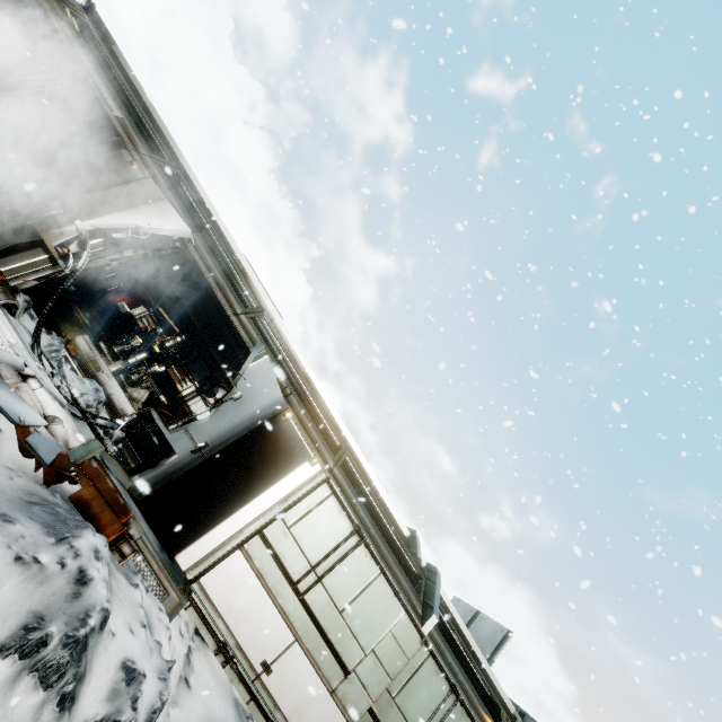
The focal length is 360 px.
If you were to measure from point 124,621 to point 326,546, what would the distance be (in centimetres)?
381

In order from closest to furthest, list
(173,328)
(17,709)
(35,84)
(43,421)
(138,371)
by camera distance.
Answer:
(17,709), (43,421), (35,84), (138,371), (173,328)

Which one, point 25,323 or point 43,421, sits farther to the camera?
point 25,323

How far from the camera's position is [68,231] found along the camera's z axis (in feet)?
18.0

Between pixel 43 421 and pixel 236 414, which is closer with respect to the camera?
pixel 43 421

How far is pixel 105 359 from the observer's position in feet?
38.1

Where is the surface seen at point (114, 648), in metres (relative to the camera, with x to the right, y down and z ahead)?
(-1.92, 2.24, 2.81)

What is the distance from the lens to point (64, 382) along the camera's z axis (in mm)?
5520

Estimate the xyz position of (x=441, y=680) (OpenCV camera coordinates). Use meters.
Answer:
(1.53, 6.05, 6.83)

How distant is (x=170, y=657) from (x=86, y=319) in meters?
12.8

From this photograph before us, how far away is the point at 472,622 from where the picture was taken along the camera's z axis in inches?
610

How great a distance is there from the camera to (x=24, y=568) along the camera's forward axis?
2.49 meters

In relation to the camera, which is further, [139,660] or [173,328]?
[173,328]

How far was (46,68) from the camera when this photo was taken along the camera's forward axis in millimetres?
6160

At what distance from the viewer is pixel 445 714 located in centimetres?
673

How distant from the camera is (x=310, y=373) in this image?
402 inches

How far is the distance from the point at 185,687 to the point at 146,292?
47.9 feet

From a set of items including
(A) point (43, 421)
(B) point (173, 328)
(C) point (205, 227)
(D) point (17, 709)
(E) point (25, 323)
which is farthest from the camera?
(B) point (173, 328)

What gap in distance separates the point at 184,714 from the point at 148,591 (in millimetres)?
1415

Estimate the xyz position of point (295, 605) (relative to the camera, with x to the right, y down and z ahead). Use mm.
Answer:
(-1113, 4118, 6086)

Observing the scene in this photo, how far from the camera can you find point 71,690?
7.80ft

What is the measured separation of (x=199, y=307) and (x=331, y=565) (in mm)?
10060

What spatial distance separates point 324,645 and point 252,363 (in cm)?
494
